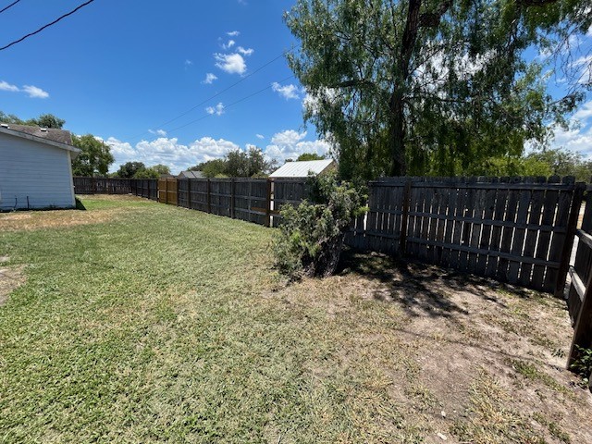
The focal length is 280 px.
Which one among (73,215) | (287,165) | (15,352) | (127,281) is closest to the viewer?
(15,352)

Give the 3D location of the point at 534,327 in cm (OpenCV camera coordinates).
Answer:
(250, 111, 291)

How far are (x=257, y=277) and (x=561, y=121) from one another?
7346mm

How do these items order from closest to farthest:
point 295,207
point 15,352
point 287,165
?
1. point 15,352
2. point 295,207
3. point 287,165

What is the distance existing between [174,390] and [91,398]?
56cm

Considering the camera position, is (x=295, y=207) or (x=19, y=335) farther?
(x=295, y=207)

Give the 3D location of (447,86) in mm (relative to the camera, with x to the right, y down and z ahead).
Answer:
(3544, -3175, 6500)

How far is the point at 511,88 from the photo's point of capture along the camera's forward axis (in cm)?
620

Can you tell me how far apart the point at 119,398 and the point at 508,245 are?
4973 millimetres

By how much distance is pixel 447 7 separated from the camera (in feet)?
19.2

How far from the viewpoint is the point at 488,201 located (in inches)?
168

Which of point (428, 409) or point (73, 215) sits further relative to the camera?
point (73, 215)

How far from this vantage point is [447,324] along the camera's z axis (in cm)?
299

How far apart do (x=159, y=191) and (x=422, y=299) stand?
60.6ft

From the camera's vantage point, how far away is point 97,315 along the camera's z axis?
3.10 metres

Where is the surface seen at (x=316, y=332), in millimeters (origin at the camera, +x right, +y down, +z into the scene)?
(214, 1136, 2850)

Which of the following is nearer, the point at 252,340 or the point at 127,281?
the point at 252,340

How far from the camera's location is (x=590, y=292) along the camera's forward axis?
6.89ft

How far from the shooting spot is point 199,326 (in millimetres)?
2930

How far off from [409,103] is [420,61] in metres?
0.94

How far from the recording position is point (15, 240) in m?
6.44

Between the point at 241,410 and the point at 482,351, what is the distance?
2152 mm

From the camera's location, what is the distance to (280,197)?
8.61m
